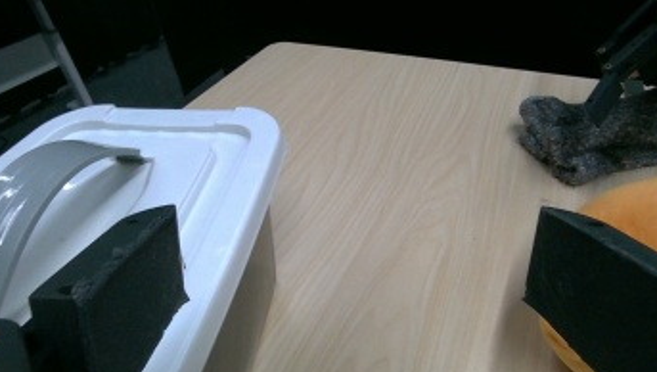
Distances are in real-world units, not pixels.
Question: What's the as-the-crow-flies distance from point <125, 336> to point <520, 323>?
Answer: Just about 28.1 centimeters.

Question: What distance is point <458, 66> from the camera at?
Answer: It's about 58.7 centimeters away.

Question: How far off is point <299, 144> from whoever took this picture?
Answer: Approximately 46.9 centimeters.

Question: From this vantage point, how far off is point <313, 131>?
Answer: Depth: 48.7 centimeters.

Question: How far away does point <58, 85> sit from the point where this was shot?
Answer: The camera is 219.3 centimeters from point <58, 85>.

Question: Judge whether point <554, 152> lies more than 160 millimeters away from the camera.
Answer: yep

